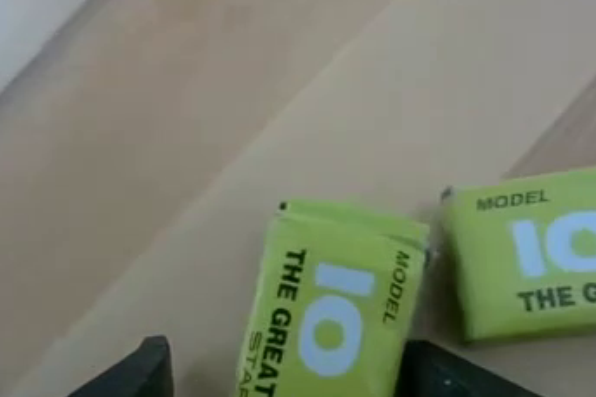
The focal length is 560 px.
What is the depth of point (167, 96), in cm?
12.6
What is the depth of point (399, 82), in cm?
12.2
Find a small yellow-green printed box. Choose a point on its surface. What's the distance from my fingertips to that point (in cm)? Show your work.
Where the fingertips would meet: pixel (292, 366), depth ≈ 11.0 cm
Small yellow-green printed box: pixel (342, 269), depth ≈ 10.3 cm
Forward = object depth - fingertip depth = 10.3 - 11.0 = -0.7 cm
Right of the fingertips ≈ 0.8 cm
Down from the fingertips ≈ -1.9 cm
Straight-line distance = √(forward² + right² + down²) = √((-0.7)² + 0.8² + (-1.9)²) = 2.2 cm
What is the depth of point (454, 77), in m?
0.122
